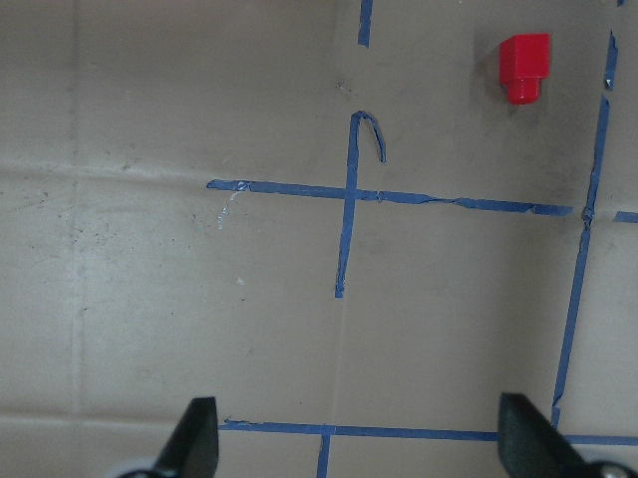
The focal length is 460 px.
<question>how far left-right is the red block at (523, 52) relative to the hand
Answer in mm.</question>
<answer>right: 162</answer>
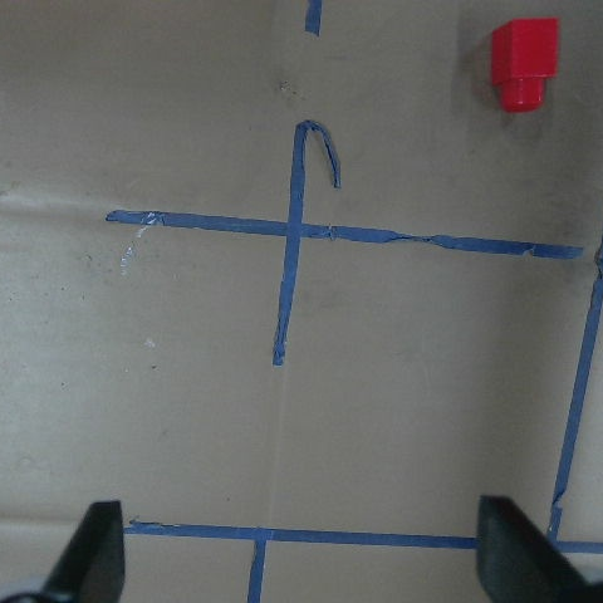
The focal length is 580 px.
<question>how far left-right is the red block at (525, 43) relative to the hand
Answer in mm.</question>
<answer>right: 165</answer>
